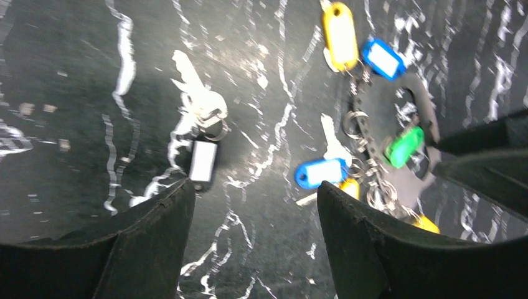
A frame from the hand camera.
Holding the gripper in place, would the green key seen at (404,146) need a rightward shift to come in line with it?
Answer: No.
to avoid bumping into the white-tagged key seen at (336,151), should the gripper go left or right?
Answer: Left.
